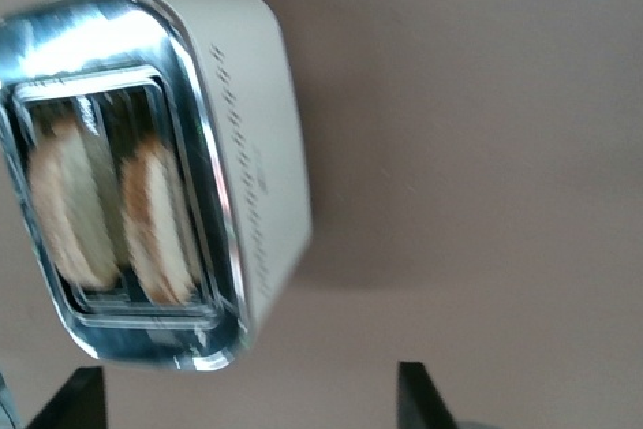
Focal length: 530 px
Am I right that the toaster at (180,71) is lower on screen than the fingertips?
Nope.
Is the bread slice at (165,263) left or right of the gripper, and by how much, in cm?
Left by 6.1 centimeters.
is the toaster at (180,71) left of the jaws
Yep.
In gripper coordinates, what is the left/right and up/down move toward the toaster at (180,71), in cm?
Left by 4.8 centimeters, up by 11.0 centimeters.
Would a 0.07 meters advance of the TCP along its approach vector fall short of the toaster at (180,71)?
Yep.
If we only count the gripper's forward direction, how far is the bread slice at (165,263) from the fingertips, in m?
0.146 meters.
